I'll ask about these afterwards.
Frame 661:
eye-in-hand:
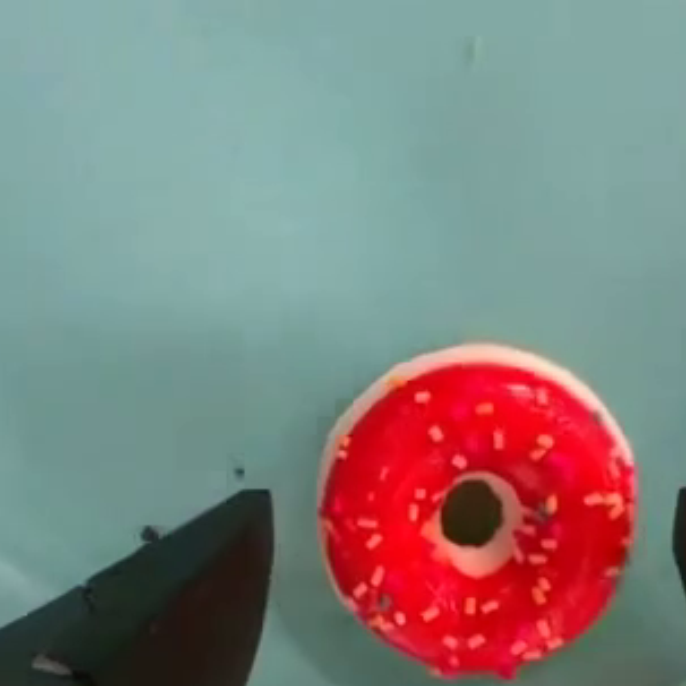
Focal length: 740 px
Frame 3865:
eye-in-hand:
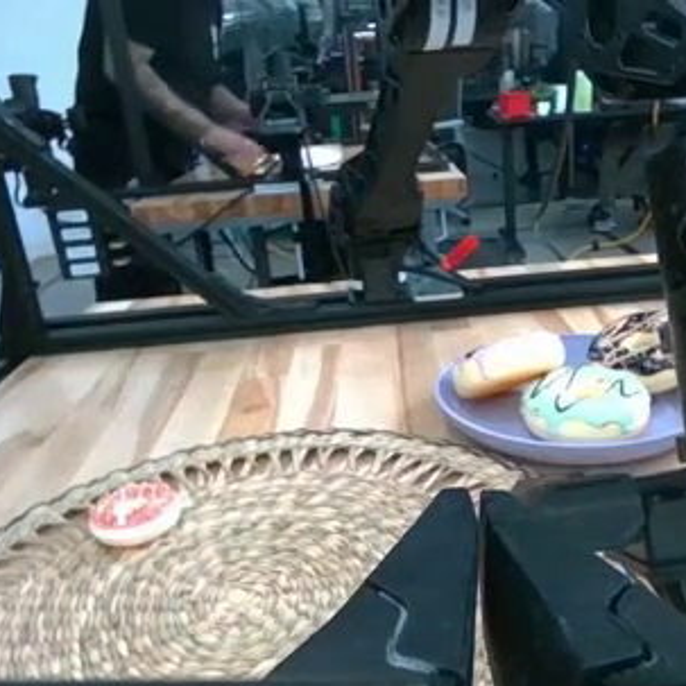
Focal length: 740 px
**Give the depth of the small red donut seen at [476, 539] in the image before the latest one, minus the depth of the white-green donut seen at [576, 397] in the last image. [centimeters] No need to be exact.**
-36cm

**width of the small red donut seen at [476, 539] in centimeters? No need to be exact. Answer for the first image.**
Around 4cm

